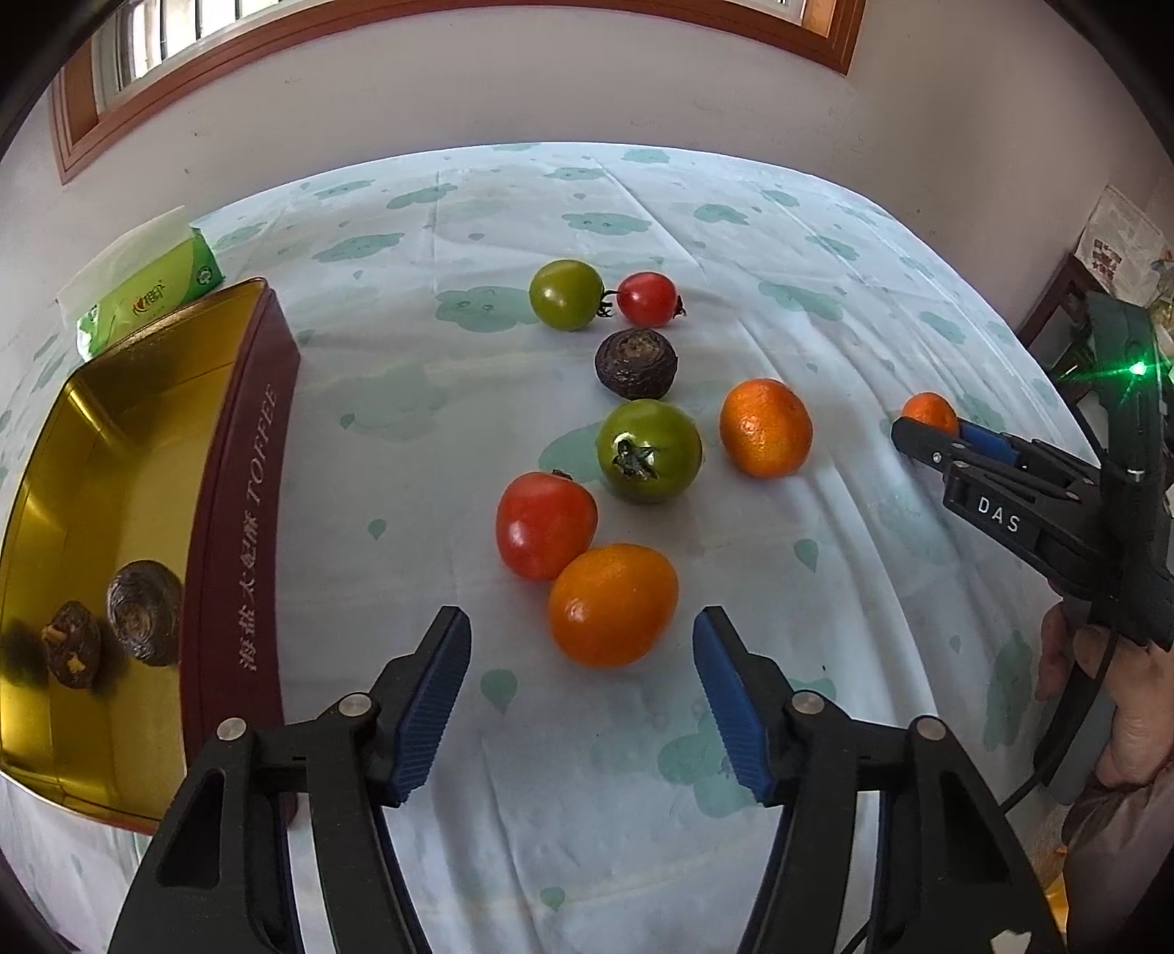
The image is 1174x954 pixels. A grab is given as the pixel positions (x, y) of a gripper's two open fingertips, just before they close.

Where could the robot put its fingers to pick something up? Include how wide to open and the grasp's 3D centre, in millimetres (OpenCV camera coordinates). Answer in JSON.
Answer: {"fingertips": [[527, 578], [688, 654]], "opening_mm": 56, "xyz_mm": [7, 37, 137]}

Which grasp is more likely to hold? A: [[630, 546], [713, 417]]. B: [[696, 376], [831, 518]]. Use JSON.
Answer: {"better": "B", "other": "finger_hits_object"}

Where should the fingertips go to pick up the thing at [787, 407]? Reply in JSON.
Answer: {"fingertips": [[693, 407], [817, 487]]}

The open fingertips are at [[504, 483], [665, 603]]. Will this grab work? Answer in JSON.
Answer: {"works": false, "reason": "misses"}

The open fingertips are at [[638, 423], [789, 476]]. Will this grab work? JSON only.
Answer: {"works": false, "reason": "slips"}

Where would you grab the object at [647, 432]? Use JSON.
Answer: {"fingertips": [[563, 434], [728, 485]]}

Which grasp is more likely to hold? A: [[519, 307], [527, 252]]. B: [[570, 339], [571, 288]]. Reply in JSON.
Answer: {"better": "B", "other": "finger_hits_object"}

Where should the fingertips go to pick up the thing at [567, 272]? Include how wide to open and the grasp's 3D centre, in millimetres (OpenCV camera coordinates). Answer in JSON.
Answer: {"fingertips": [[517, 302], [608, 330]], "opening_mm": 51, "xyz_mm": [-12, -92, 214]}

